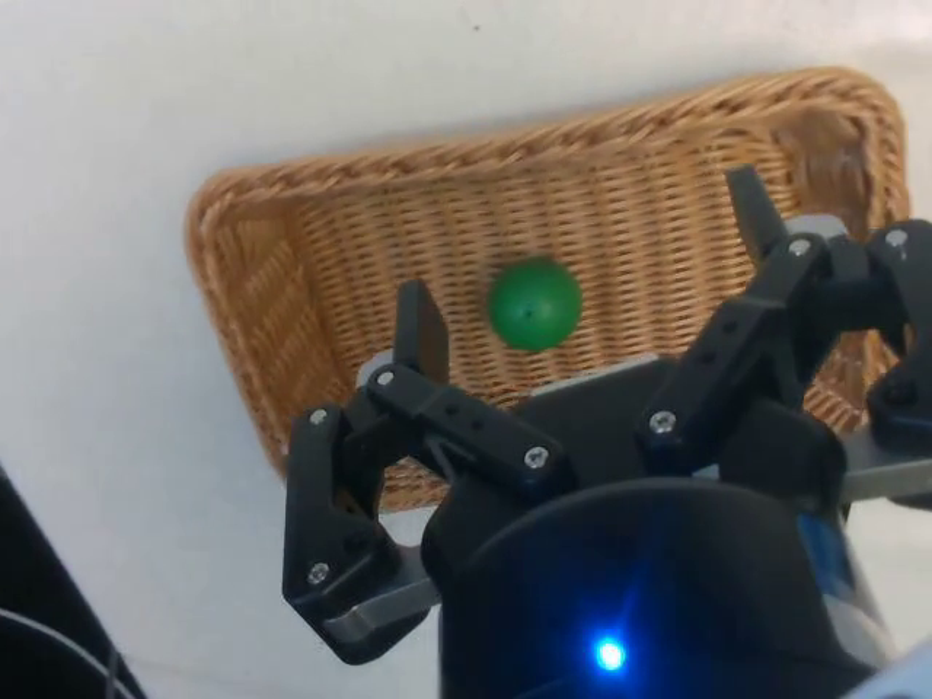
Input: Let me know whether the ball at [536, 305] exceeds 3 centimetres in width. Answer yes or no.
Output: Yes
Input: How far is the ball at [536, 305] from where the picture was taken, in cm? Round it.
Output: 41
